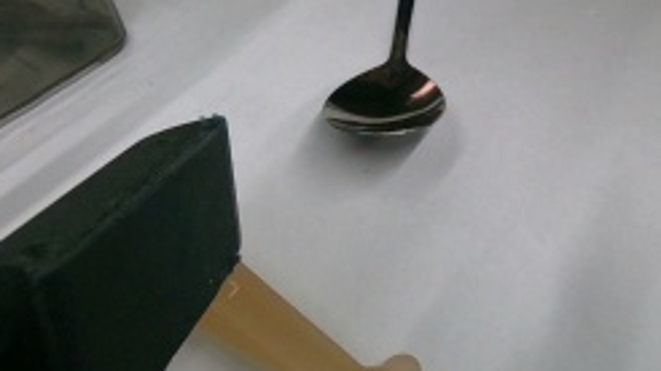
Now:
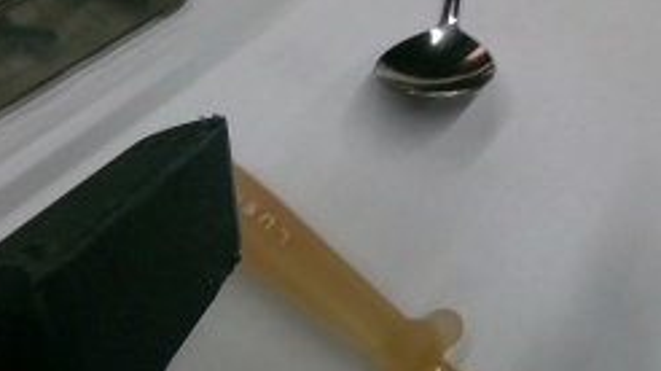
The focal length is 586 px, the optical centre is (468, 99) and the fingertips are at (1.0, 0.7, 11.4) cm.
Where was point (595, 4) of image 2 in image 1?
[541, 33]
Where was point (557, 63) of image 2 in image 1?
[507, 94]
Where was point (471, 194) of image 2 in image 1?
[425, 233]
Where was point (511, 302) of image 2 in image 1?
[470, 342]
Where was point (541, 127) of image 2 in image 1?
[493, 160]
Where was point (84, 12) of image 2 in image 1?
[14, 60]
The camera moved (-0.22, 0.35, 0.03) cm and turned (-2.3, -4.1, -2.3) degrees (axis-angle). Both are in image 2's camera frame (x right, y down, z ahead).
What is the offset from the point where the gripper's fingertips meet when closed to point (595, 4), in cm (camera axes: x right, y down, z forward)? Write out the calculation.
Match in image 1: (541, 33)
Lens distortion: small
Without the rotation = (541, 33) rotated by (2.3, 4.1, 2.3) degrees = (588, 12)
Disparity in y = 12 - 4 = 8 px, too small to triangulate
Depth ~ 21.9 cm
Right of the camera = (x - centre x) * depth / focal length = (595 - 468) * 21.9 / 586 = 4.7 cm
Down from the camera = (y - centre y) * depth / focal length = (4 - 99) * 21.9 / 586 = -3.6 cm
Offset = (right, down, depth) - fingertips = (4.7, -3.6, 21.9) - (1.0, 0.7, 11.4) = (3.7, -4.3, 10.5) cm
Is that point where the fingertips would close? no
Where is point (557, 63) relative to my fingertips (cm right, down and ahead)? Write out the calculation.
Match in image 1: (507, 94)
Lens distortion: small
Without the rotation = (507, 94) rotated by (2.3, 4.1, 2.3) degrees = (550, 73)
Disparity in y = 73 - 63 = 10 px
Pixels from centre = 73 - 99 = -26 px
Depth = (focal length * move down - pixels from centre * move ahead) / disparity = (586 * 0.35 - (-26) * 0.03) / 10 = (205.1 - (-0.78)) / 10 = 205.88 / 10 = 20.6 cm
Right of the camera = (x - centre x) * depth / focal length = (557 - 468) * 20.6 / 586 = 3.1 cm
Down from the camera = (y - centre y) * depth / focal length = (63 - 99) * 20.6 / 586 = -1.3 cm
Offset = (right, down, depth) - fingertips = (3.1, -1.3, 20.6) - (1.0, 0.7, 11.4) = (2.1, -2.0, 9.2) cm
Is that point where the fingertips would close? no
